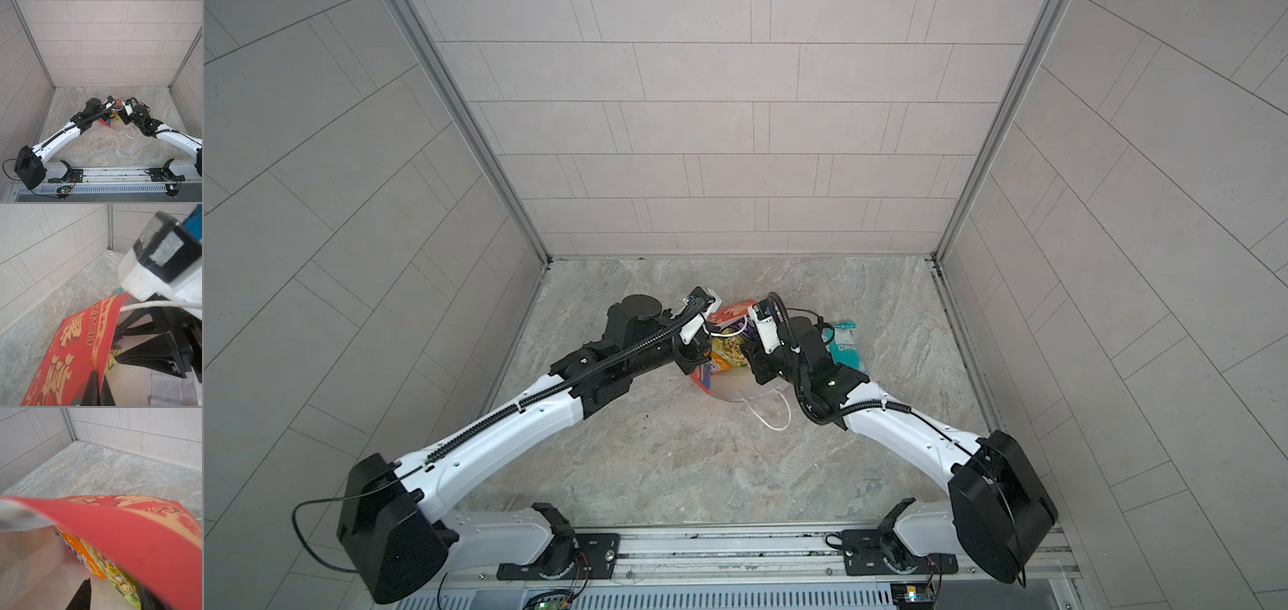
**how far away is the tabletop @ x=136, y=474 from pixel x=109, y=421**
Approx. 26.0 centimeters

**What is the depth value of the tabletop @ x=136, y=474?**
Approx. 45.2 centimeters

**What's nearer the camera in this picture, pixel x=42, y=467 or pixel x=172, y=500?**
Pixel x=172, y=500

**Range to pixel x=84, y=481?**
Approx. 49.6 centimeters

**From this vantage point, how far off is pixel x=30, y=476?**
Approx. 60.1 centimeters

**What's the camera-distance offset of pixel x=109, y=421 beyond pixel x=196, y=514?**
Approx. 23.6 centimeters

